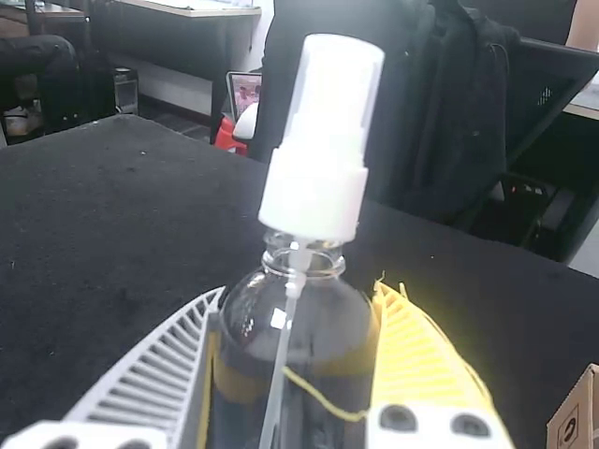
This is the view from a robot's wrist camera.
Camera-to-point at <69, 31> range? 1.941 metres
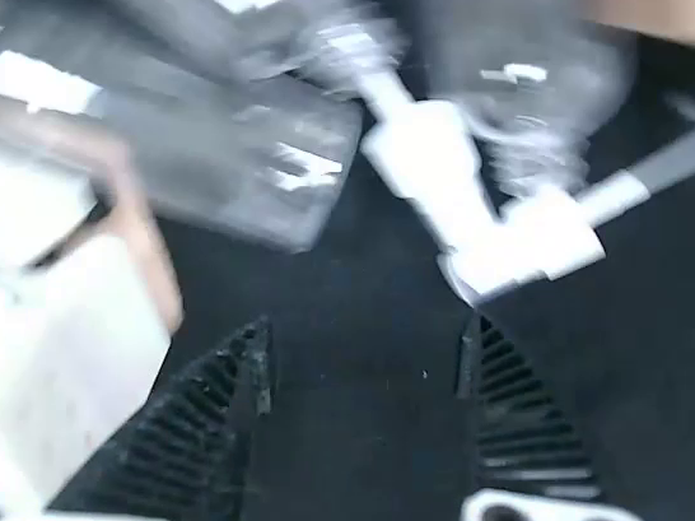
Camera-to-point at <617, 148> range? 0.181 metres
